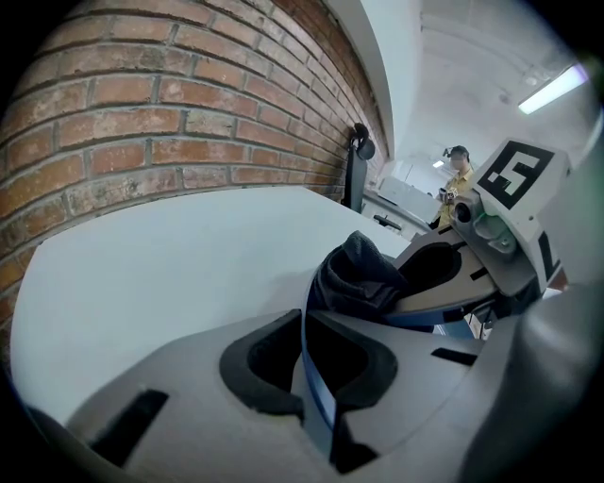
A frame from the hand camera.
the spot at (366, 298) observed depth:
11cm
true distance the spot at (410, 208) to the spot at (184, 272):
162cm
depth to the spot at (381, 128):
112cm
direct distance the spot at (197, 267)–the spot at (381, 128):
178cm
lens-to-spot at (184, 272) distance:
13cm
